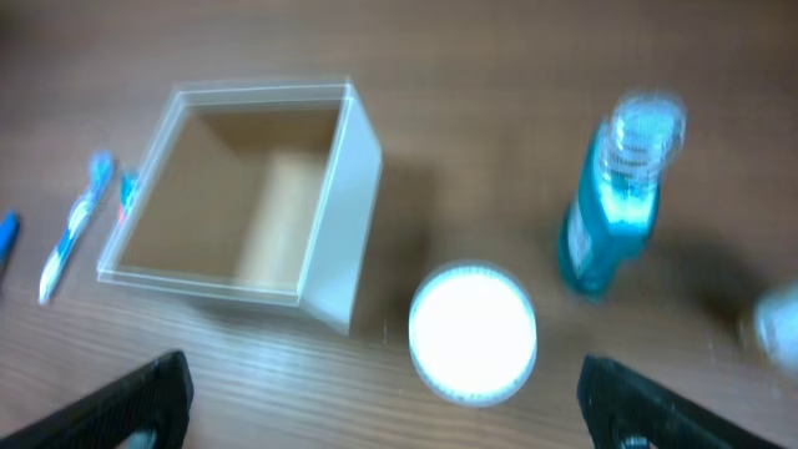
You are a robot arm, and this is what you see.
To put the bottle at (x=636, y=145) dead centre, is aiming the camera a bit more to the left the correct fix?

no

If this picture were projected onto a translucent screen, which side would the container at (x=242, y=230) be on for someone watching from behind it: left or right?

right

